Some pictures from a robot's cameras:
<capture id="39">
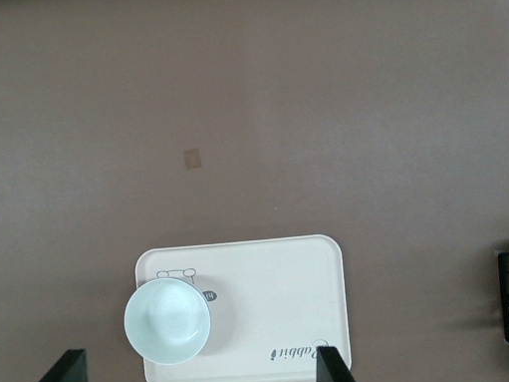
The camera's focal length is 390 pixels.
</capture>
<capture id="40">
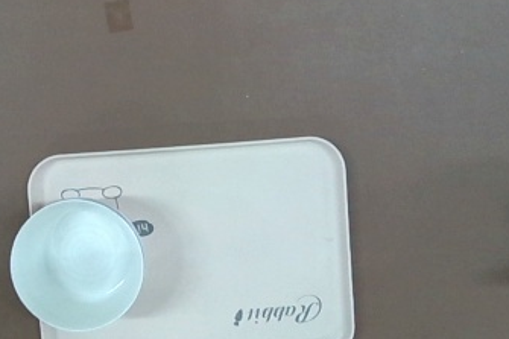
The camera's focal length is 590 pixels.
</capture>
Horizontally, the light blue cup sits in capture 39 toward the left.
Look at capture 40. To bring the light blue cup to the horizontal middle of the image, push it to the right.
